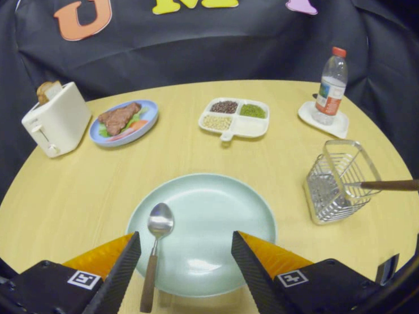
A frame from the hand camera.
In this picture, how far from the camera is the pale green plate at pixel column 219, row 215 (m)?
That's 0.244 m.
Tell me the distance between the camera and pixel column 290, row 223. Report lengths in m.
I'd estimate 0.228 m.
How far is the toaster at pixel column 56, row 119 from me, looking through this camera (m)?
The toaster at pixel column 56, row 119 sits about 0.308 m away.
Say the depth of pixel column 255, row 141. Report lengths in m.
I'd estimate 0.364 m.
Quick one: how much further out is the coaster at pixel column 323, row 119 than pixel column 195, row 203 (m)?
Close to 0.111 m.
